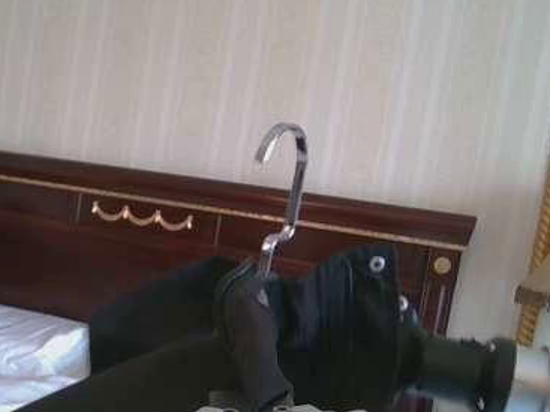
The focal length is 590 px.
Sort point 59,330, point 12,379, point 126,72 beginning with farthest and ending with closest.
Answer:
point 126,72, point 59,330, point 12,379

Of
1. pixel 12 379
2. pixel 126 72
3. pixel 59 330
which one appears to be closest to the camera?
pixel 12 379

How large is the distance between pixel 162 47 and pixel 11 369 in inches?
43.66

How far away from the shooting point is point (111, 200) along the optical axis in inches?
74.26

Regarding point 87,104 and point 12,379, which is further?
point 87,104

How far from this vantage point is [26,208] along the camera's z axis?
194.6 cm

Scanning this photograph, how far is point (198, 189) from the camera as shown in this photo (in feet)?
6.005

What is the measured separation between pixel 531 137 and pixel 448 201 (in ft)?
0.903

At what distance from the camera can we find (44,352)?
60.03 inches

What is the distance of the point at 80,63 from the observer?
200.0 centimetres

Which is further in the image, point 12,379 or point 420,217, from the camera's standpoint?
point 420,217

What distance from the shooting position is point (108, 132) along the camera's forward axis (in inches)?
77.32

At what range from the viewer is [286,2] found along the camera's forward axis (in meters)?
1.884

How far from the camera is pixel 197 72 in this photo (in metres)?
1.921

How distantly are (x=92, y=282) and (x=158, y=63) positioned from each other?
74.9cm

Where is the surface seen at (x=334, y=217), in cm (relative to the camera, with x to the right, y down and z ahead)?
(17.1, 3.7, 174.4)

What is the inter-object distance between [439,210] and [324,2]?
713mm

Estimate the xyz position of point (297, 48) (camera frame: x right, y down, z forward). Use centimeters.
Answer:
(6.4, -47.6, 186.8)

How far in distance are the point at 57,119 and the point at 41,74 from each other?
0.567 feet

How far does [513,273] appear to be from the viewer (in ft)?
5.599

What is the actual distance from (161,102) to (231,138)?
27.0 cm

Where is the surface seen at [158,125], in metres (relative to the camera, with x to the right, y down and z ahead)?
(-0.383, -0.263, 1.932)
